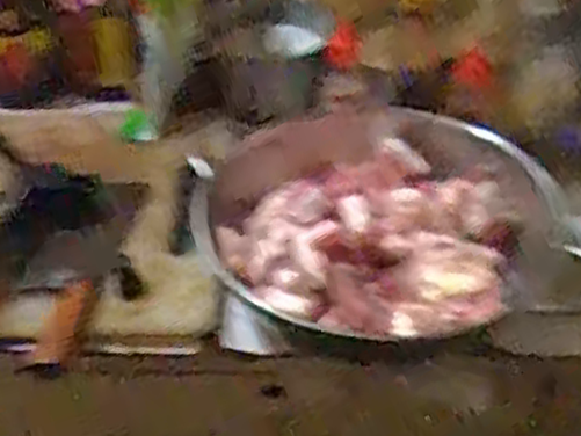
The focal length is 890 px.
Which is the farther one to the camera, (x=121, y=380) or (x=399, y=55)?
(x=399, y=55)

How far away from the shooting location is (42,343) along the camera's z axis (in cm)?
80.5

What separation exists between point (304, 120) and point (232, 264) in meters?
0.176

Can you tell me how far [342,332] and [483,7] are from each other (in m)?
0.421

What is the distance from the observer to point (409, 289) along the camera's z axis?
2.681ft

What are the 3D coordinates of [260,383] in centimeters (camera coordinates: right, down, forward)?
(-2.8, 15.1, 82.2)

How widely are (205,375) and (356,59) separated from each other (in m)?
0.419

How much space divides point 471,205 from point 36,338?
0.433 meters

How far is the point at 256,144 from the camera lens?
940mm

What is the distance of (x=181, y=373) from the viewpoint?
81.2 cm

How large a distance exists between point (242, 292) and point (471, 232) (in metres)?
0.249

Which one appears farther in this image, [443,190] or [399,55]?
[399,55]

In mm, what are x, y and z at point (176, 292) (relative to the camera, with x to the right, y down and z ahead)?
(-108, 71, 848)

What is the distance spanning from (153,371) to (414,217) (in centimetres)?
28.5

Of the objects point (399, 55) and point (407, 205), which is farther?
point (399, 55)

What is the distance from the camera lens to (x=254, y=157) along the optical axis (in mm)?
948

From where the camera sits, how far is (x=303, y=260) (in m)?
0.839

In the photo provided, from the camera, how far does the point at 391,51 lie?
3.345 feet

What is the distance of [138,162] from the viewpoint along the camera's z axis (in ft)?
3.173

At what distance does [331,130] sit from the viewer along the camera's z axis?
0.954 m

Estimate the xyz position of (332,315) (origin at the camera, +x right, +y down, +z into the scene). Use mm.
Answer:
(37, 88, 810)
